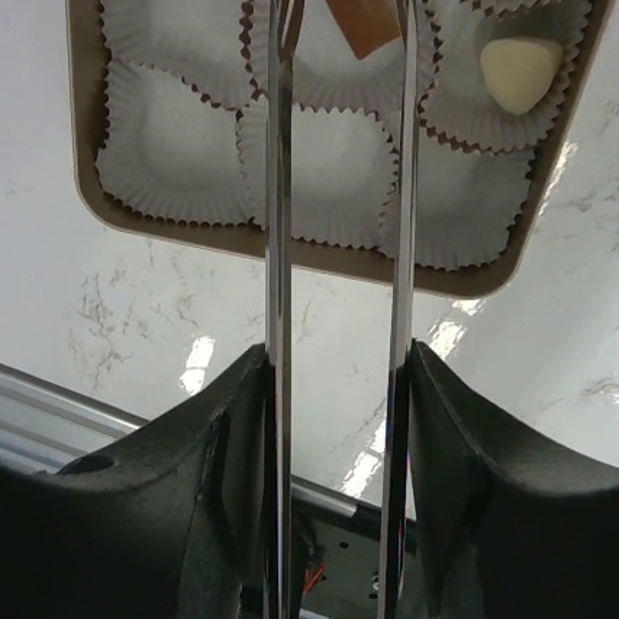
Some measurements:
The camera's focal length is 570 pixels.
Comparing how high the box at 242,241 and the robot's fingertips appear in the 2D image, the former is higher.
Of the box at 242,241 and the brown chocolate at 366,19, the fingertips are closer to the box.
